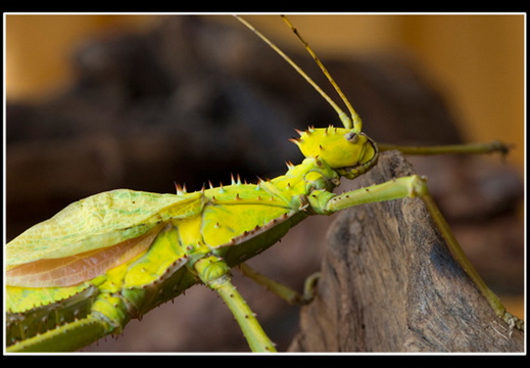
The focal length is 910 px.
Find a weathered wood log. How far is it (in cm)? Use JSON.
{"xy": [396, 284], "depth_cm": 23.4}
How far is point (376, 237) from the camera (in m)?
0.25
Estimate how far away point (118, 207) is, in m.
0.21
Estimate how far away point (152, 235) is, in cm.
20.9
